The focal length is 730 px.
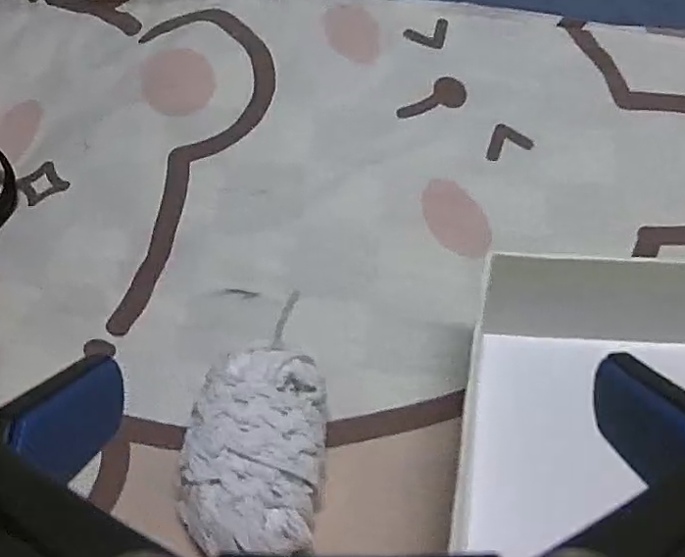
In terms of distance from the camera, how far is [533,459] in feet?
0.86

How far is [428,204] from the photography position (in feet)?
1.13

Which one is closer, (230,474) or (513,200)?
(230,474)

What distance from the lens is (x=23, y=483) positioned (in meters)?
0.07

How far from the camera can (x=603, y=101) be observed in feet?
1.21

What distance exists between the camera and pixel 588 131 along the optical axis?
0.36 m

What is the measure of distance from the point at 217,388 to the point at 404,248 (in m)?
0.12

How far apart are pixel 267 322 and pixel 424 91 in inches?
6.04

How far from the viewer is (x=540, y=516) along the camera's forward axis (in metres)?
0.25

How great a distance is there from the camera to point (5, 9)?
17.55 inches

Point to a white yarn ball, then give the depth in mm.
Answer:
(257, 470), 234 mm

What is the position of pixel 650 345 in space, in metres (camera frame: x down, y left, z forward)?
(0.031, -0.128, 0.287)

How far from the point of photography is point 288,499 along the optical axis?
235mm

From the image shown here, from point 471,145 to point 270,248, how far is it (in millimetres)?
115

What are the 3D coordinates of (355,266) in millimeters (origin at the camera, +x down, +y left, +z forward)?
(-5, -6, 327)

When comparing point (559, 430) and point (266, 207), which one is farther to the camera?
point (266, 207)

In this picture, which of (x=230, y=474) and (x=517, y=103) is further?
(x=517, y=103)

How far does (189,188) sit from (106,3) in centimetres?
16.8
